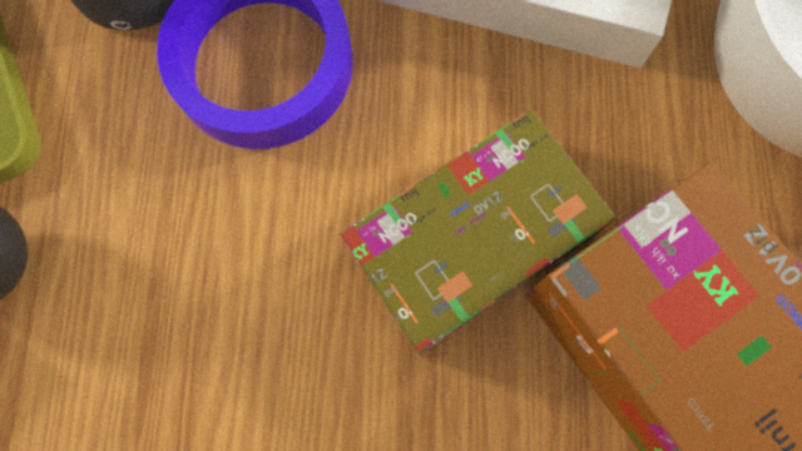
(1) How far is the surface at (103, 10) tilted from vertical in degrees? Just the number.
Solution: 0
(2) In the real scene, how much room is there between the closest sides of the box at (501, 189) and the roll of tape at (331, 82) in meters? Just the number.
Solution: 0.06
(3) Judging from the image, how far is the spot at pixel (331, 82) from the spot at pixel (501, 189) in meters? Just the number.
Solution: 0.10
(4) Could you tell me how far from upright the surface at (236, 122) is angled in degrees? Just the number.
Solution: 90
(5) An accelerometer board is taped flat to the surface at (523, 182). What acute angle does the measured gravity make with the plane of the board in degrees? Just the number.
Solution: 90
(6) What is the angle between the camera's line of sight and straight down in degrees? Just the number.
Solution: 14
